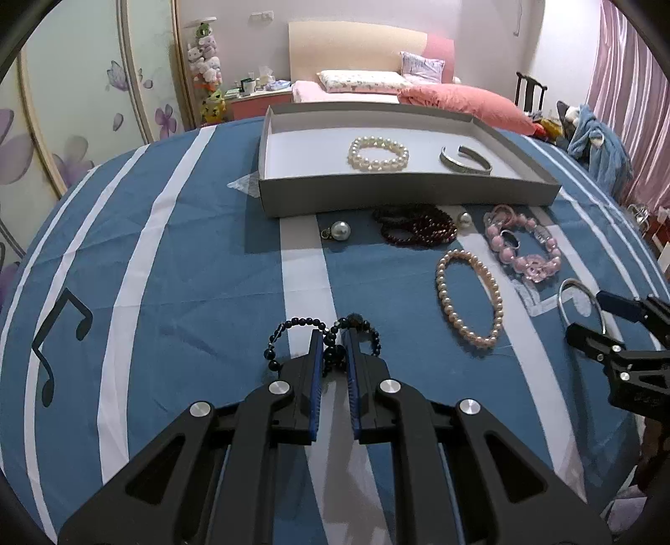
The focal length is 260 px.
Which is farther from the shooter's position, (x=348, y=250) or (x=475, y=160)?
(x=475, y=160)

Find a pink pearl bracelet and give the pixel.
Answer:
(468, 293)

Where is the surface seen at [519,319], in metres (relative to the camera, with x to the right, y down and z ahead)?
(0.123, 0.031, 0.137)

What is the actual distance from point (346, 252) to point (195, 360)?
113 millimetres

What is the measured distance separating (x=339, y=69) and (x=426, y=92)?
39.65 inches

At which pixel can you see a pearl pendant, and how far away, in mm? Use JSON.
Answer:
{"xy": [339, 231], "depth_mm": 169}

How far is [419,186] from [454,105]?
1159 mm

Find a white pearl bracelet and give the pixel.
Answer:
(377, 153)

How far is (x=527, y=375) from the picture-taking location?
0.372ft

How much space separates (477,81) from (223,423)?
304.8 cm

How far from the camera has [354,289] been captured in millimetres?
150

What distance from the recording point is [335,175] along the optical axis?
0.163 meters

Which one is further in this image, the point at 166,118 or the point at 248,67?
the point at 248,67

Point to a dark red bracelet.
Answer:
[415,225]

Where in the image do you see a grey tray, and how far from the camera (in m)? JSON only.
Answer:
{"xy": [401, 190], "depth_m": 0.183}

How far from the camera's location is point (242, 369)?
118mm

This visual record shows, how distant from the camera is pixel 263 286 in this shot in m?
0.150

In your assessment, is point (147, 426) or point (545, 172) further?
point (545, 172)

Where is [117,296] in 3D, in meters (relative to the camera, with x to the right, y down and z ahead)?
(-0.157, 0.017, 0.139)

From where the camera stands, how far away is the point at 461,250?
16.7 centimetres

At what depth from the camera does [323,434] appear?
101 mm

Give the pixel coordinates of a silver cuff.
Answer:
(466,160)

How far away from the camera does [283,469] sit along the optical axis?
8.9 cm
